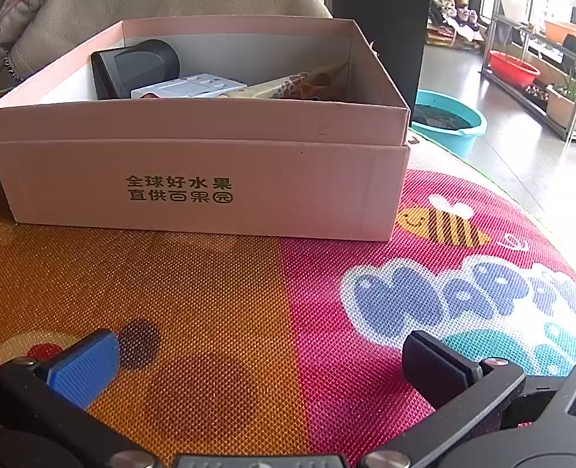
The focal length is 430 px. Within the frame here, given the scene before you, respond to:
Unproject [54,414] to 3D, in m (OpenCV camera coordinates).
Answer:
(-0.041, 0.033, 0.065)

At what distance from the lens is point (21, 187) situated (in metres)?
0.19

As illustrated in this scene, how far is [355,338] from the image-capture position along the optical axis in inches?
6.40

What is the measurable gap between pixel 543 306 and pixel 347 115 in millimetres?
128

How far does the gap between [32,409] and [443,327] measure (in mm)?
150

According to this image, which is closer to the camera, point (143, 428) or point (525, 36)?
point (143, 428)

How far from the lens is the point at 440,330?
165mm

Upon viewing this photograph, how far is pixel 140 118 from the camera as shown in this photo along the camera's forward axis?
170mm

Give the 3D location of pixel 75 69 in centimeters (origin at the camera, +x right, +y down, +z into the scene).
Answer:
(-14.2, -11.2, 25.3)

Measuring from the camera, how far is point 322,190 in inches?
7.47

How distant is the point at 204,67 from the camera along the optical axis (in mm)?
342

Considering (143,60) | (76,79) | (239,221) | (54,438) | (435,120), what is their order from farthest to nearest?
(435,120), (143,60), (76,79), (239,221), (54,438)

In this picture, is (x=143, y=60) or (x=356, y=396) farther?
(x=143, y=60)

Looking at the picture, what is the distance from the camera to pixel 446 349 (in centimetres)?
11.2

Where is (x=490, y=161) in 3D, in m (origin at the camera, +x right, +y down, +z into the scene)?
(0.771, -0.271, 1.507)

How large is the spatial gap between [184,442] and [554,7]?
281.1 centimetres

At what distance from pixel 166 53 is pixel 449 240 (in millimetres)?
257

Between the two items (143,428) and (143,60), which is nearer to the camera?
(143,428)

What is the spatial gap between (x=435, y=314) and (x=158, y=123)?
0.14 m

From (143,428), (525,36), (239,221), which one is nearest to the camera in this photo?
(143,428)

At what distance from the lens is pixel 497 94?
2148 millimetres

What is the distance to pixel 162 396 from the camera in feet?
0.45

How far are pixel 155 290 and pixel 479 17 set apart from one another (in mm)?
3696
